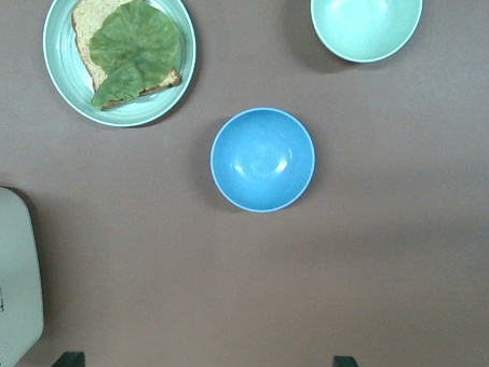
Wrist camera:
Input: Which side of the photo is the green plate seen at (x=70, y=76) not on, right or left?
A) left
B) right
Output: B
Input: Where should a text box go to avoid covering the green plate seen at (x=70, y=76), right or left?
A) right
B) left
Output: A
